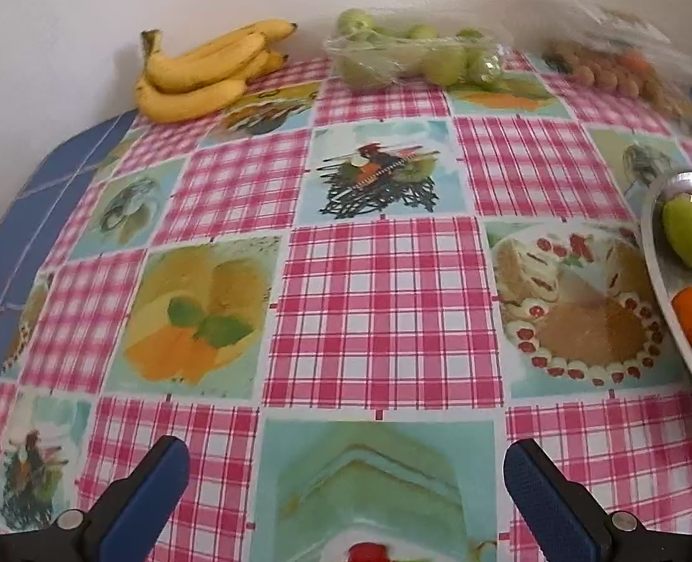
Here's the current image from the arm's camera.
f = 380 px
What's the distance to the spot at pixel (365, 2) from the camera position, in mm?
391mm
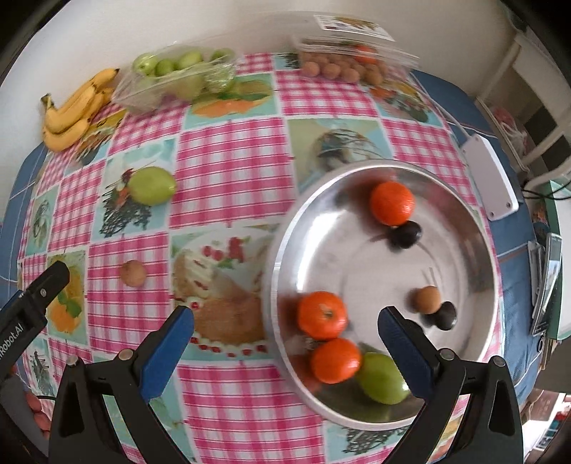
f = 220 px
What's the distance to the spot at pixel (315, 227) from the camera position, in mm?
181mm
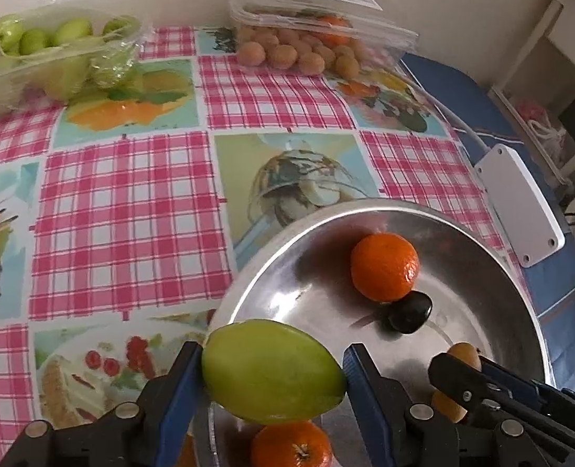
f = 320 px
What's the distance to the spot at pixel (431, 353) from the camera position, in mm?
185mm
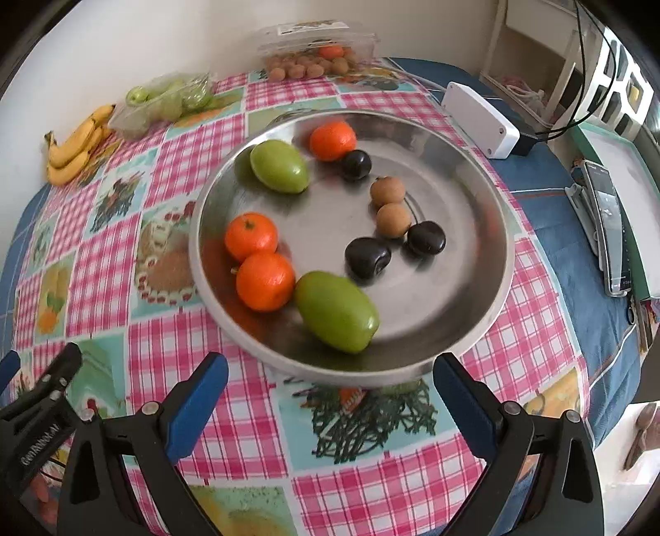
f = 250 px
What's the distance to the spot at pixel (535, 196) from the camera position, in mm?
204mm
